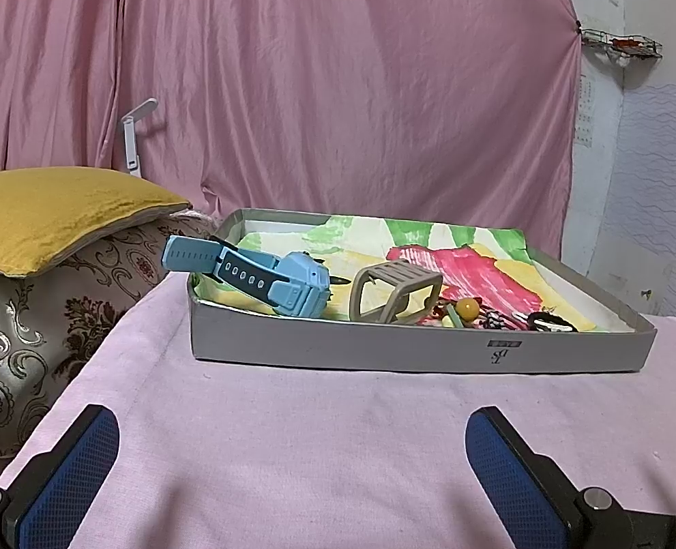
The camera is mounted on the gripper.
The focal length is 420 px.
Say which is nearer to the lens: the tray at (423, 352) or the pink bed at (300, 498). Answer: pink bed
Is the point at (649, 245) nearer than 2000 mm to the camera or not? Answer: Yes
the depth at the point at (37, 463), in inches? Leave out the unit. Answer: 3
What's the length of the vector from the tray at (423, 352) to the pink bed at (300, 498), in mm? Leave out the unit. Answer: 115
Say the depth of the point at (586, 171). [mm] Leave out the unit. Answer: 1360
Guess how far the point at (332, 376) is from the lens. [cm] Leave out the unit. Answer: 23
